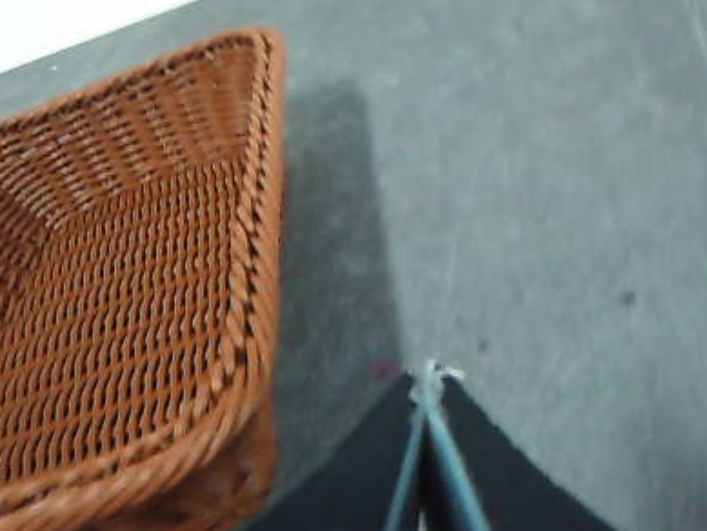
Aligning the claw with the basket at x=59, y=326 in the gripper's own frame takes 0.161m to the left and 0.094m down.
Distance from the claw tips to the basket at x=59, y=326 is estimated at 0.273m.
